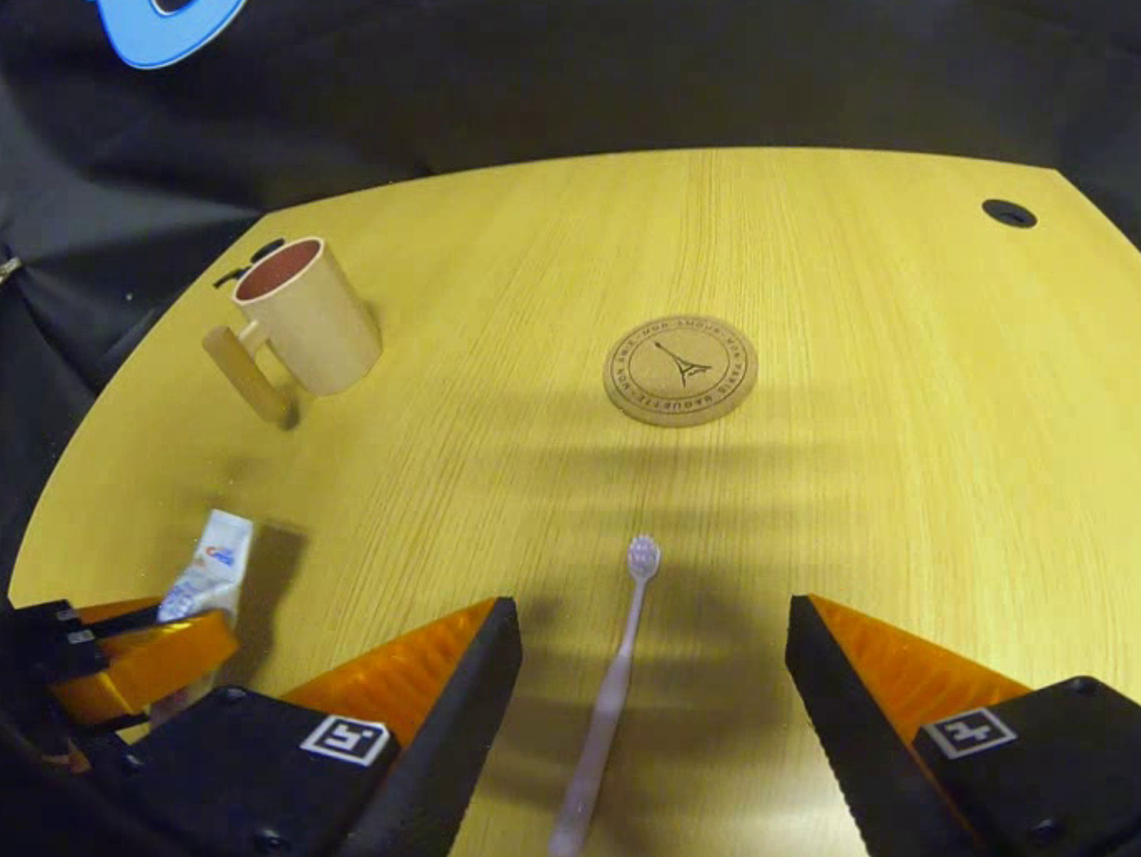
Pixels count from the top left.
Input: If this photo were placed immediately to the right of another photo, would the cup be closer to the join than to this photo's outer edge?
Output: yes
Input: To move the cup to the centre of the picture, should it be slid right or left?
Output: right
